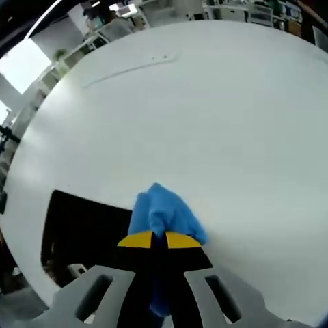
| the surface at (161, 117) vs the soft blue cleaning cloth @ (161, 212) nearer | the soft blue cleaning cloth @ (161, 212) |
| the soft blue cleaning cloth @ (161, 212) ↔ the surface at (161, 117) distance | 13.5 cm |
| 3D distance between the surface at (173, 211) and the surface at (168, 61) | 32.3 cm |
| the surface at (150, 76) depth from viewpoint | 26.0 cm |
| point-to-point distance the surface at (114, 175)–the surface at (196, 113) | 13.6 cm |
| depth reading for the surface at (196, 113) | 18.4 cm |
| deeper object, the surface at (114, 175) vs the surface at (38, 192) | the surface at (38, 192) |
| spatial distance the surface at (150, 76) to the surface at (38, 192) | 34.5 cm |
